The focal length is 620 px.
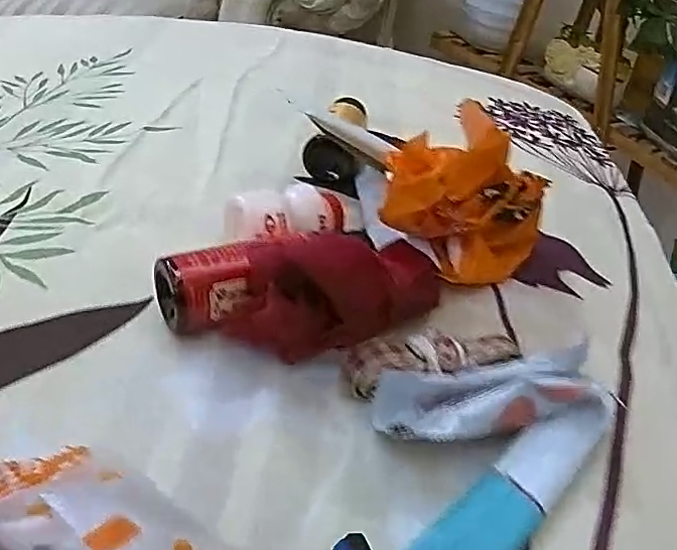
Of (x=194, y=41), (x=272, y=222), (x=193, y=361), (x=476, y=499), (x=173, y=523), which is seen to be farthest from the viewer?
(x=194, y=41)

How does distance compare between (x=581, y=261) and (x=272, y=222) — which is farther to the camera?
(x=581, y=261)

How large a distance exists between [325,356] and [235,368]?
0.03 meters

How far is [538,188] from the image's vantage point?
0.23 meters

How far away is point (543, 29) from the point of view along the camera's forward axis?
1086 millimetres

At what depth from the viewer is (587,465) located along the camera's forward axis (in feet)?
0.54

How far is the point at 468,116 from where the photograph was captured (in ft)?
0.62

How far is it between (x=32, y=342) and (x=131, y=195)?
0.09 metres

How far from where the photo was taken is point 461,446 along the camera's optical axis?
166 millimetres

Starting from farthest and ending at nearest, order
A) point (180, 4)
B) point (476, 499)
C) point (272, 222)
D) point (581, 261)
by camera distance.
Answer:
point (180, 4) → point (581, 261) → point (272, 222) → point (476, 499)

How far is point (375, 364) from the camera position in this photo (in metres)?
0.17

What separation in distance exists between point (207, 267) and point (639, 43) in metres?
0.91

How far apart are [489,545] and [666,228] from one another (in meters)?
1.67

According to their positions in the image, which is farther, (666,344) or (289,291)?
(666,344)

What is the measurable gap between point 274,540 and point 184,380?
0.06m

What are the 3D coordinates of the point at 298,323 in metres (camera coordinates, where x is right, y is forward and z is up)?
(-0.010, 0.161, -0.013)

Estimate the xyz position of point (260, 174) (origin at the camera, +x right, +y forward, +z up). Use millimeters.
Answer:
(-33, 269, 44)

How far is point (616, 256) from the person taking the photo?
26.9 centimetres

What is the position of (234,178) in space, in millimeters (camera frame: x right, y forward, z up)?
(-43, 262, 42)

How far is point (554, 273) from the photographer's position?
241mm

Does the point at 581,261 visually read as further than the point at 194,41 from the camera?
No

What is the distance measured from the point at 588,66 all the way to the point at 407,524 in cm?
100.2

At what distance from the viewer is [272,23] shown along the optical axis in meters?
1.01
